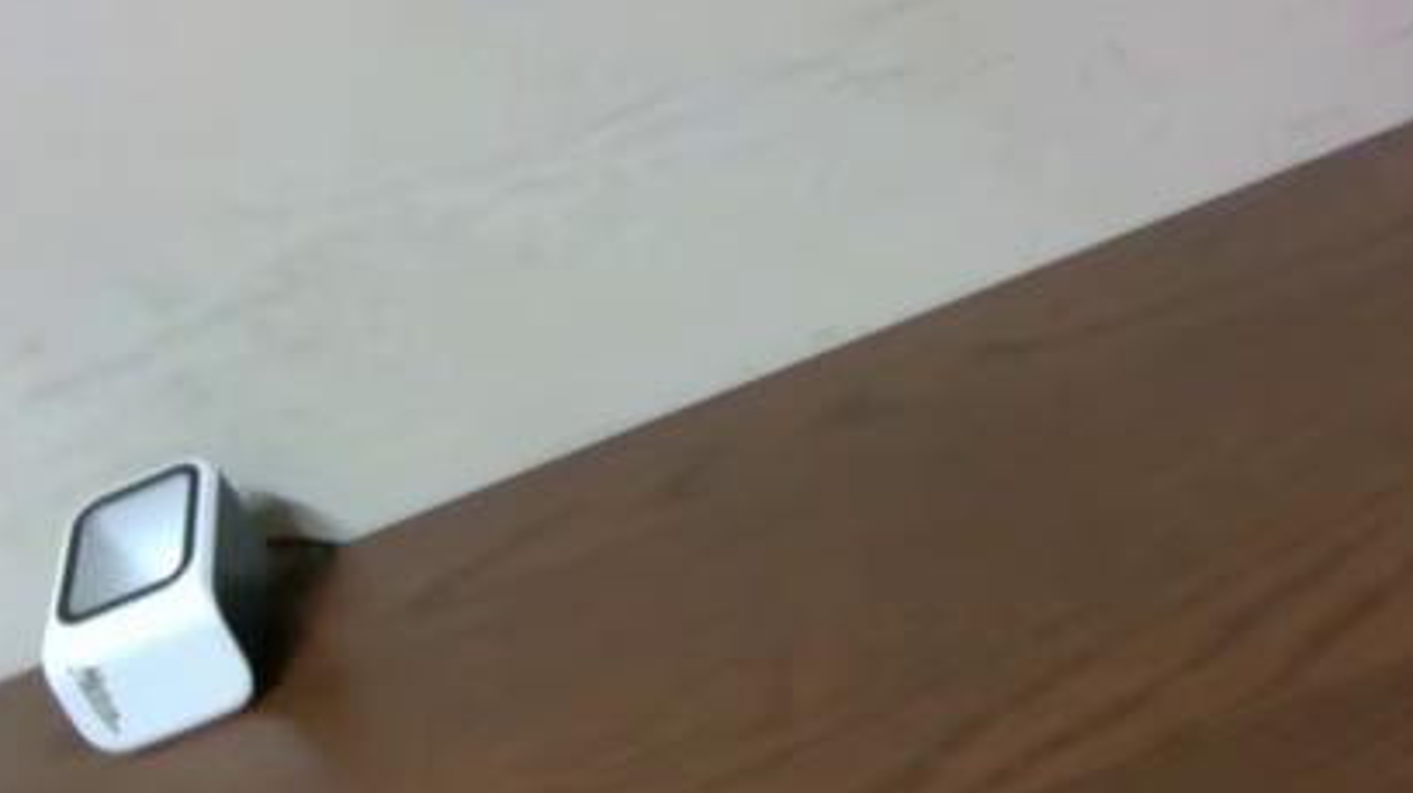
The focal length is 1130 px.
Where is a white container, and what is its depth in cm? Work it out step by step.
Pixel: (164, 597)
Endpoints: (44, 652), (269, 562)
Span in pixels = sqrt((269 - 44)**2 + (652 - 562)**2) = 242 px
Physical span ~ 11.3 cm
Distance = focal length * physical span / span in pixels = 1130 * 11.3 / 242 = 52.8 cm
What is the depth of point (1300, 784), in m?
0.282
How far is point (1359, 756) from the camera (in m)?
0.282
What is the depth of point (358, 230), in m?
0.557
